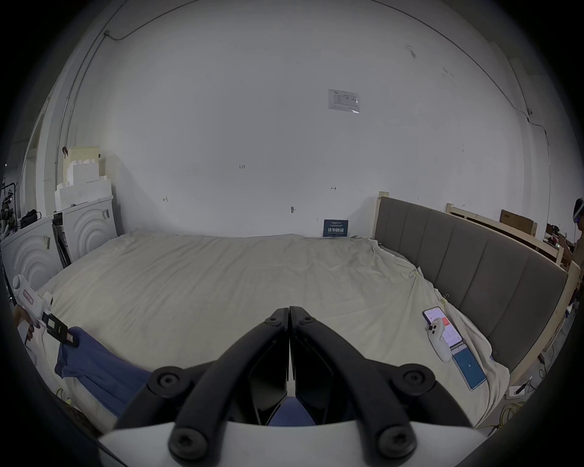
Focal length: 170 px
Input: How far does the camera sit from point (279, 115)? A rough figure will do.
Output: ~96 centimetres.
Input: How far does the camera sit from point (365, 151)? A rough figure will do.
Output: ~104 centimetres.
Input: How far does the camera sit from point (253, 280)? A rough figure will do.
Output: ~63 centimetres.
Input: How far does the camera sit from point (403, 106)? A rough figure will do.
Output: ~91 centimetres.
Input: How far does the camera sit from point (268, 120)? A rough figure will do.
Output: ~97 centimetres.
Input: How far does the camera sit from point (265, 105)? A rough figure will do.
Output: ~93 centimetres.
